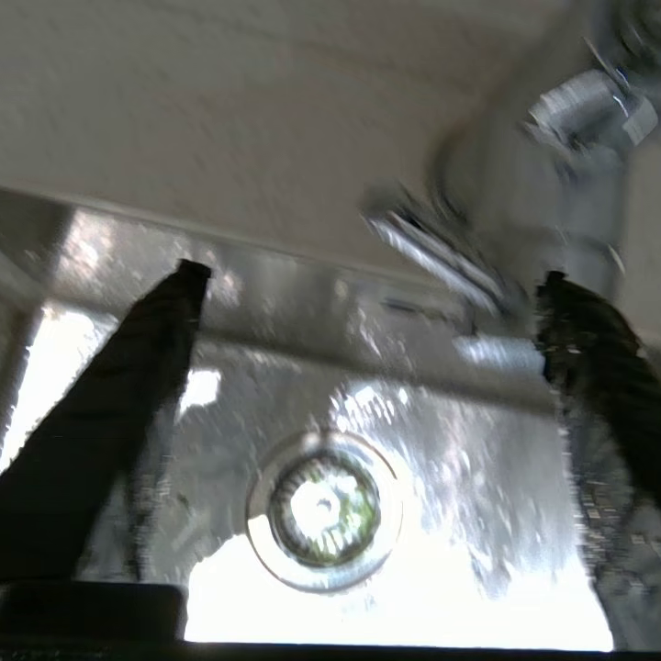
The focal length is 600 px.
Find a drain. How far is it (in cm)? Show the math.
Pixel: (323, 503)
Endpoints: (324, 431), (324, 590)
Span in pixels = 590 - 431 = 159 px
Physical span ~ 11.9 cm
Depth = focal length * physical span / span in pixels = 600 * 11.9 / 159 = 44.9 cm
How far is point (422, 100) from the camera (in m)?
0.27
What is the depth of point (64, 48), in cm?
25.6
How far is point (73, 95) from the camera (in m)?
0.26
